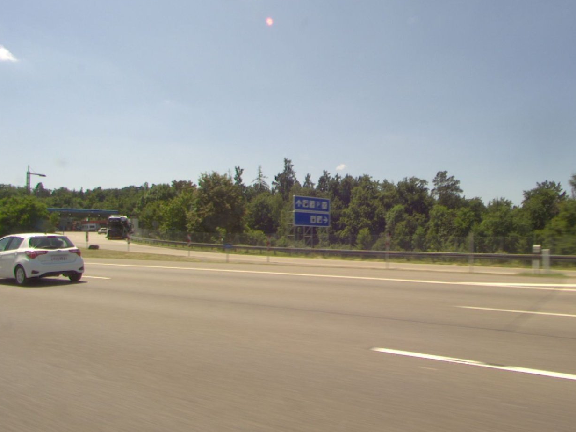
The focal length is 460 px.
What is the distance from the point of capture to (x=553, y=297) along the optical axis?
974 cm

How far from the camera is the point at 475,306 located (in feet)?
29.1

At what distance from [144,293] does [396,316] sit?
6697mm

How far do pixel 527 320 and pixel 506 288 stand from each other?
4339 millimetres

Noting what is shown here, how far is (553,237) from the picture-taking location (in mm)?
26569

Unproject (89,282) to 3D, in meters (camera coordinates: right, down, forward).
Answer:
(-5.94, 1.95, 14.69)

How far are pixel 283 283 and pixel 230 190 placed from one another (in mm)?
45341

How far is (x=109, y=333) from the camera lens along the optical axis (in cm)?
734

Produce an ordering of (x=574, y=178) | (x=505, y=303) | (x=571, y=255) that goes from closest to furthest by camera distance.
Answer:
(x=505, y=303) < (x=571, y=255) < (x=574, y=178)

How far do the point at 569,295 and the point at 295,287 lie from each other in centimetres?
681

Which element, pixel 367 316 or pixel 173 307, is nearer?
pixel 367 316

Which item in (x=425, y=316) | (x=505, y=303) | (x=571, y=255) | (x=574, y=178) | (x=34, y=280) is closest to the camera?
(x=425, y=316)

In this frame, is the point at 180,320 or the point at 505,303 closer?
the point at 180,320

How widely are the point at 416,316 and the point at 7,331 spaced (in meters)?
6.56

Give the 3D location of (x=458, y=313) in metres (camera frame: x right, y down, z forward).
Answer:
(3.12, 1.71, 8.06)

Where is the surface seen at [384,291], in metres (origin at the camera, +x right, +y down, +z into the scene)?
(2.40, 1.81, 11.17)

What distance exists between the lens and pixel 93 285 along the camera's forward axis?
13864mm

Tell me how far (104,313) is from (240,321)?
2.94m

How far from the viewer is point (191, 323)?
7829 mm

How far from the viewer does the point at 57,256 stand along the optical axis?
530 inches

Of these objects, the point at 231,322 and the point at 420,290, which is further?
the point at 420,290

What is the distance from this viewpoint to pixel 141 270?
1875cm

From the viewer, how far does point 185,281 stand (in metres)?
14.7
